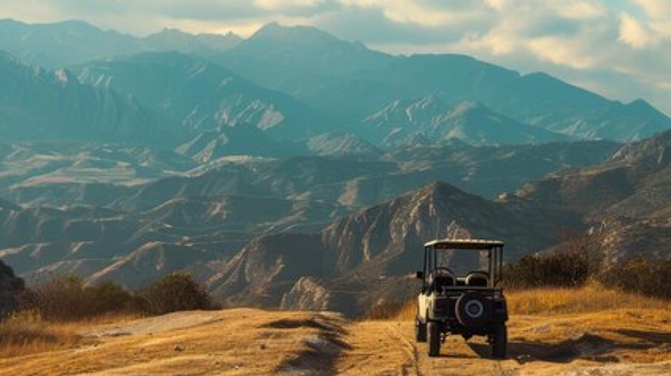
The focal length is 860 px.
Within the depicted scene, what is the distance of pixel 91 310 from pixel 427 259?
22332 mm

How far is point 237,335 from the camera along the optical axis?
82.9 ft

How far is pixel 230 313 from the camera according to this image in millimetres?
35097

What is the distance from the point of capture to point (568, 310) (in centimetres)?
3294

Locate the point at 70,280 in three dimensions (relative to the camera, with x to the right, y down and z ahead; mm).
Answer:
(-13906, 4829, 46603)

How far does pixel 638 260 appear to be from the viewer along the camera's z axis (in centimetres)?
5640

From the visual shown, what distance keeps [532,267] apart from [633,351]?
27.2 metres

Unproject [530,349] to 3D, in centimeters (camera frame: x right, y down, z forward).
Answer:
(536, 444, 2352)

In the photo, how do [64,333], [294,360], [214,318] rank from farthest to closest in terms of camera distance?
[214,318] → [64,333] → [294,360]

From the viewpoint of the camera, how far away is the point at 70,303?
4247 centimetres

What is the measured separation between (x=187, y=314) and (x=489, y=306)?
1709 cm

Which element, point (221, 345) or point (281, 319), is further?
point (281, 319)

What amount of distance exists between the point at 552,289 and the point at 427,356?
1787 cm

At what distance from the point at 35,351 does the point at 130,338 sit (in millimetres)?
3321

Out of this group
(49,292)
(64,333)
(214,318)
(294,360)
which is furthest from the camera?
(49,292)

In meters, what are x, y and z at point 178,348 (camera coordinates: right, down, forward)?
(-4.06, 4.16, 22.89)

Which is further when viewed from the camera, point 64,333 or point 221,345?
point 64,333

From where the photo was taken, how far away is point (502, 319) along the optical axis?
882 inches

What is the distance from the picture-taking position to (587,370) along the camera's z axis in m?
19.1

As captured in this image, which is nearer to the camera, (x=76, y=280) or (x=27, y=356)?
(x=27, y=356)

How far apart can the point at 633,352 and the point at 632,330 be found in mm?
3234

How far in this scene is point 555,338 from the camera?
24622 mm

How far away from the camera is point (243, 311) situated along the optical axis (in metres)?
36.1
